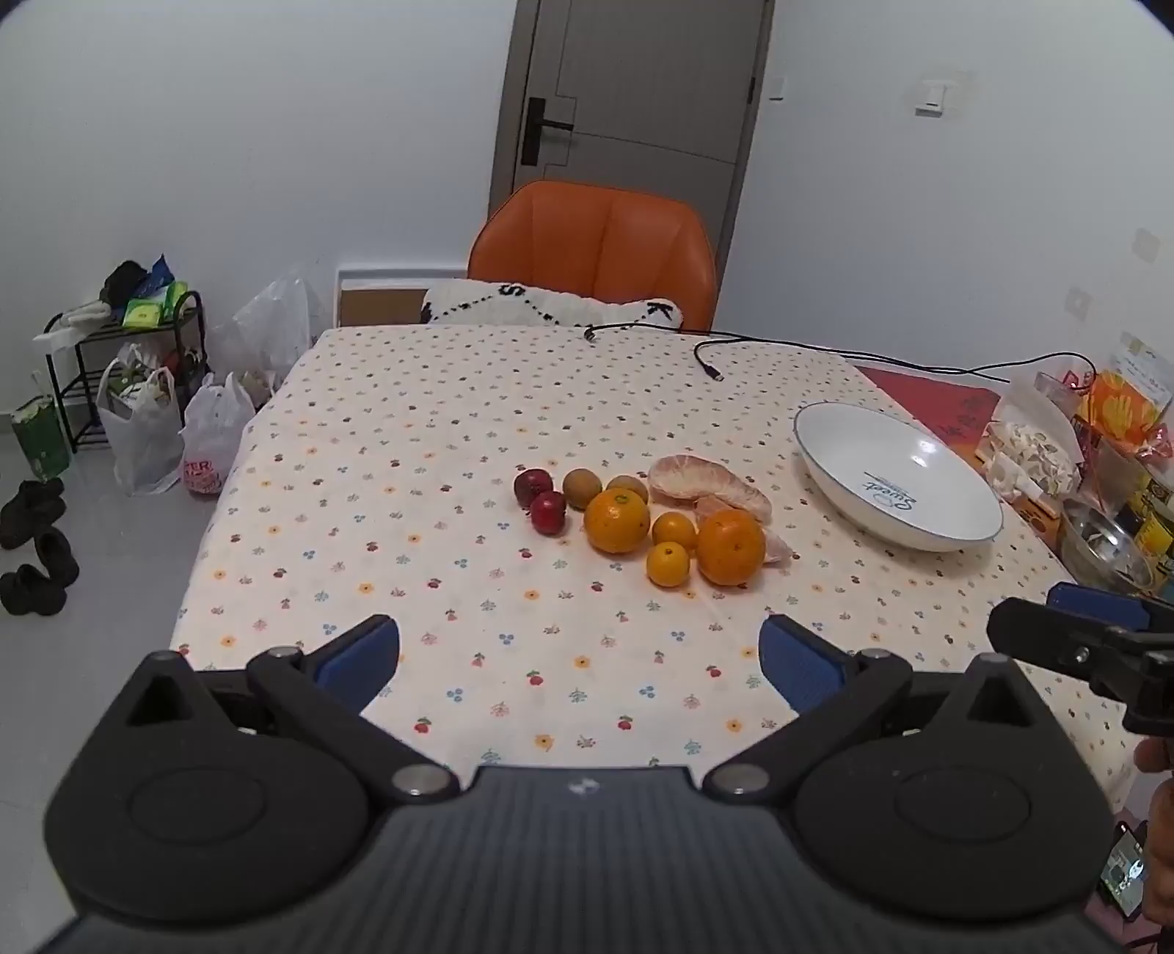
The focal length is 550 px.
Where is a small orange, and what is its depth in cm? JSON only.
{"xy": [731, 544], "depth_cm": 29.1}
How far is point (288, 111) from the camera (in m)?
1.182
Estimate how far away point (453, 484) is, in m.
0.350
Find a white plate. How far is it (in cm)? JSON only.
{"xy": [886, 475], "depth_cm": 44.1}
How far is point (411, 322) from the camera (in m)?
1.613
